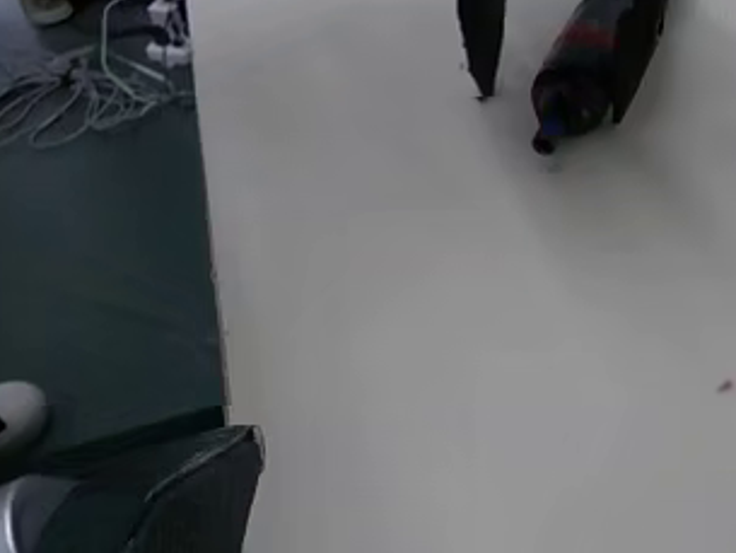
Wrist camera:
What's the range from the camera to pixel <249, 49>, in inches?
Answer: 19 in
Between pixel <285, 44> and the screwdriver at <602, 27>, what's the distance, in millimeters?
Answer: 164 mm
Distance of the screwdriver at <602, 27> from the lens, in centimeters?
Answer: 39 cm
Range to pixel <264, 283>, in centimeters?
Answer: 38 cm
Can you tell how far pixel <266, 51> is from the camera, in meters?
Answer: 0.48 m
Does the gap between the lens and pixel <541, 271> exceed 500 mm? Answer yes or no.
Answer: no
